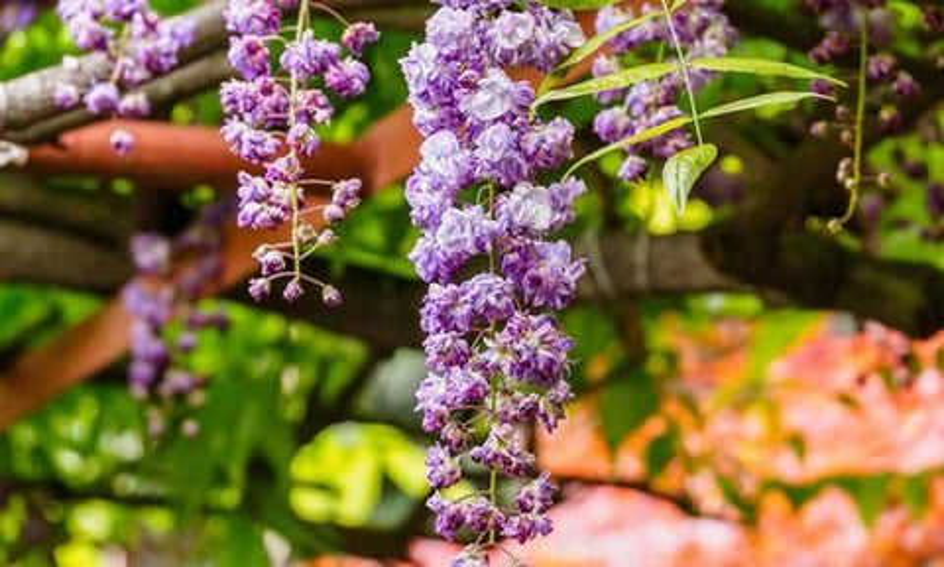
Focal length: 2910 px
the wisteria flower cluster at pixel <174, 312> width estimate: 0.06 metres
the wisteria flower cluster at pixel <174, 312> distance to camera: 1.73 metres
